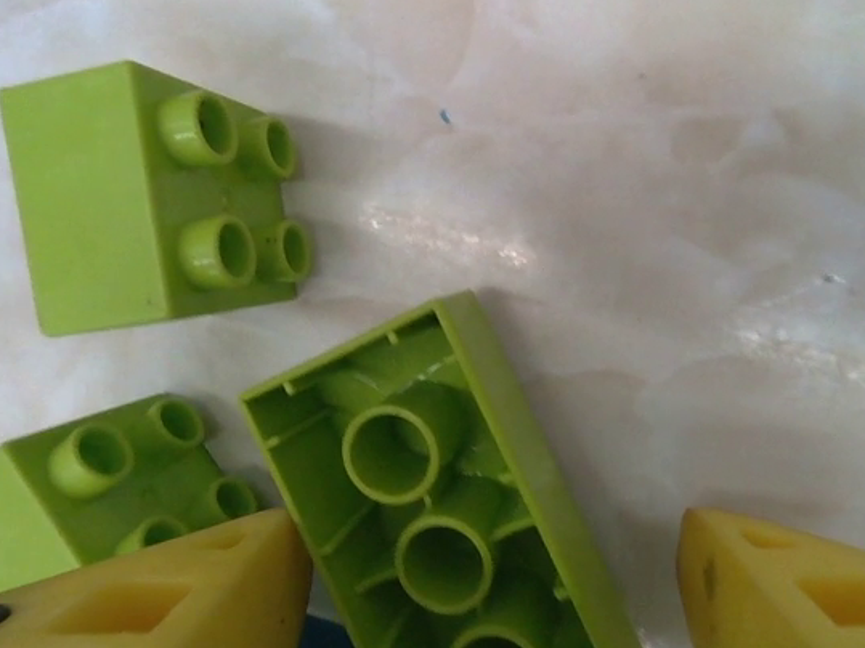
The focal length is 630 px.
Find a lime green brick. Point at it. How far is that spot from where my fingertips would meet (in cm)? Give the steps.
Where the fingertips would meet: at (495, 540), depth ≈ 9.3 cm
Lime green brick: at (150, 175), depth ≈ 7.5 cm
Ahead = object depth - fingertip depth = 7.5 - 9.3 = -1.8 cm
Right of the fingertips ≈ -4.1 cm
Down from the fingertips ≈ -5.0 cm
Straight-line distance = √(ahead² + right² + down²) = √((-1.8)² + (-4.1)² + (-5.0)²) = 6.7 cm
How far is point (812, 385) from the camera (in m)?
0.09
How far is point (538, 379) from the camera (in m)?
0.10
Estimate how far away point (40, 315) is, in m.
0.08
